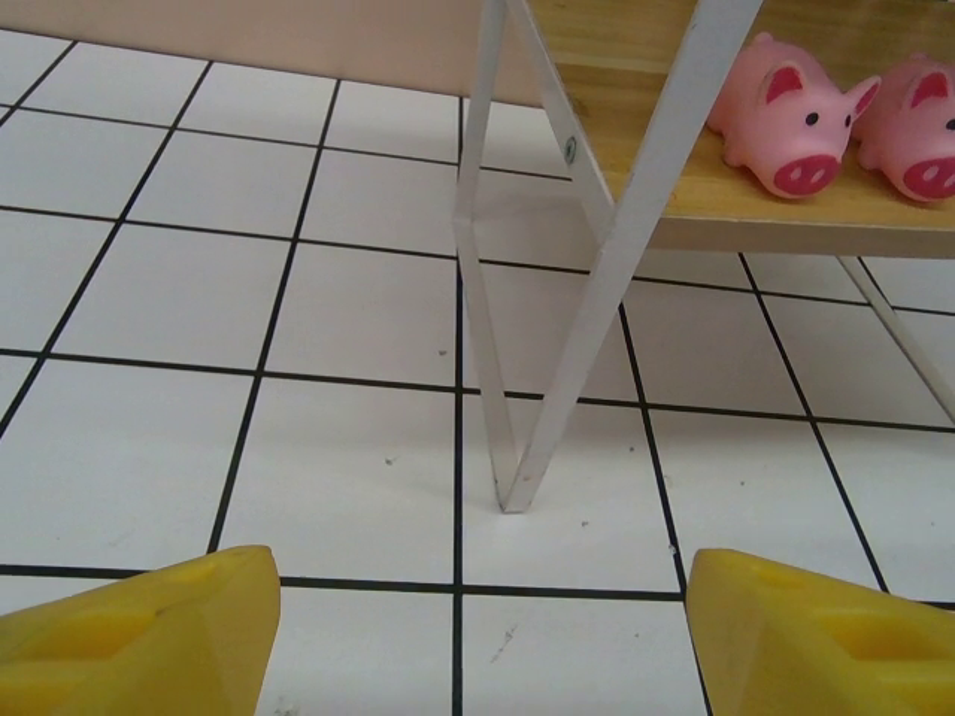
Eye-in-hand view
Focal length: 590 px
Determine the left-right offset of the white shelf leg at <721, 23> from the fingertips. -> 46 mm right.
In the eye-in-hand camera, how far vertically is the white shelf leg at <721, 23> from the gripper's approach line? -> Offset is 81 mm up.
